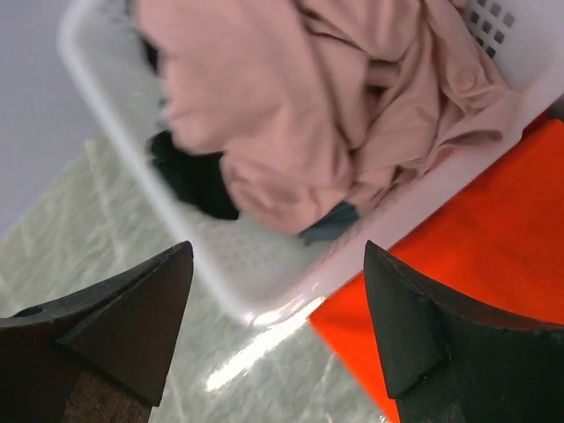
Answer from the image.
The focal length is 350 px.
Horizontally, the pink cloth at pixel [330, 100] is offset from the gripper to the right.
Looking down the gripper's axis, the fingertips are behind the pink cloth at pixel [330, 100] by 11 centimeters.
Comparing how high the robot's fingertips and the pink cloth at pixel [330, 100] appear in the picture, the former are lower.
